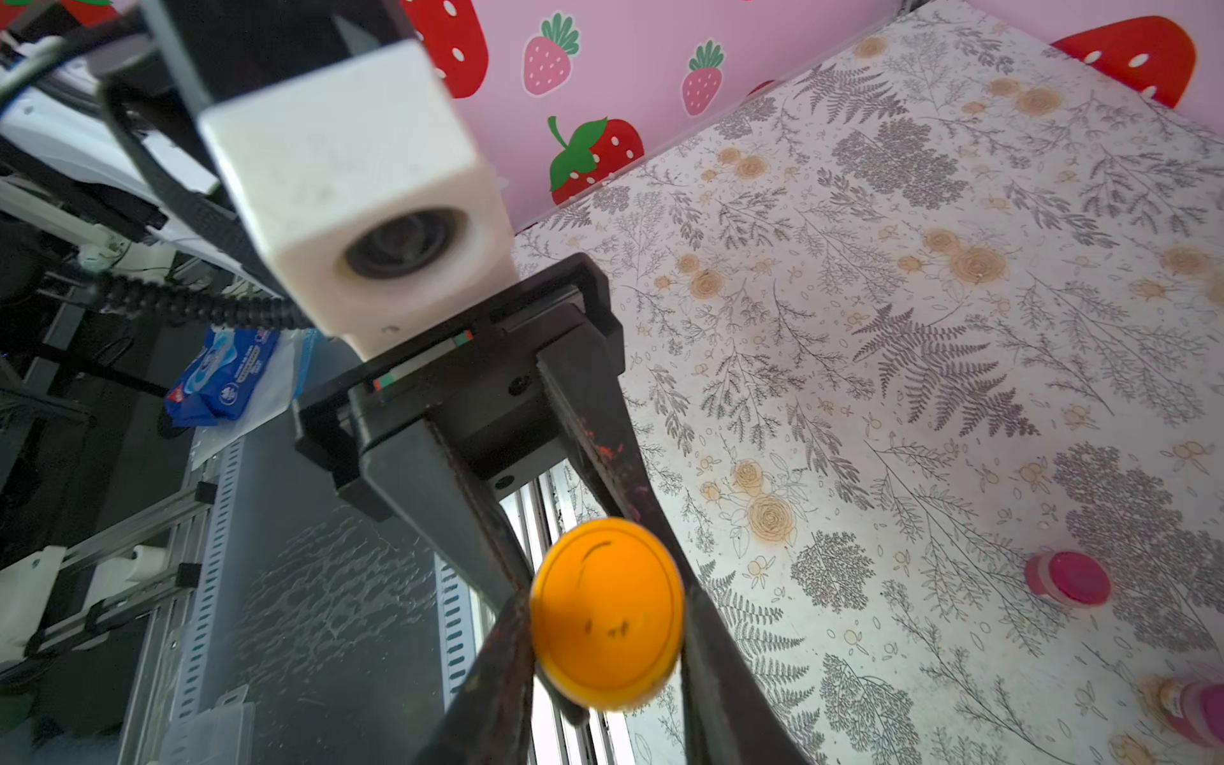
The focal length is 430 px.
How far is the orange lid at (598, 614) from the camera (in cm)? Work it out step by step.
True size ~ 3.1 cm
Opposite edges: (531, 614), (683, 614)
Size in pixels = 683 - 531 = 152 px
Depth = focal length * true size / size in pixels = 430 * 3.1 / 152 = 8.8 cm
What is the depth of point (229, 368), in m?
0.694
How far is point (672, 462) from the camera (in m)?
0.445
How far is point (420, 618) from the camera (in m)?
0.461
